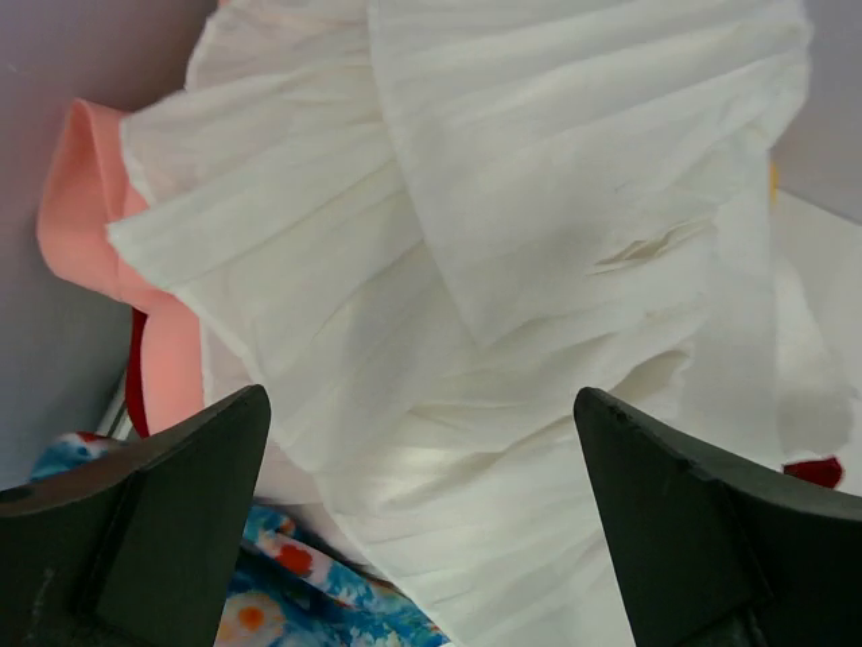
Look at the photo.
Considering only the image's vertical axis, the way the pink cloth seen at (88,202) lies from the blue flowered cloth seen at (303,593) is up.
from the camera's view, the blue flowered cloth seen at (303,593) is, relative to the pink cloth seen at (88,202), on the right.
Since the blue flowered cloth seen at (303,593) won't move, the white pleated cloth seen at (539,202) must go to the left in the image to meet it.
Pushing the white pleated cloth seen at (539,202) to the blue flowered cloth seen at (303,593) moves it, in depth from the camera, farther
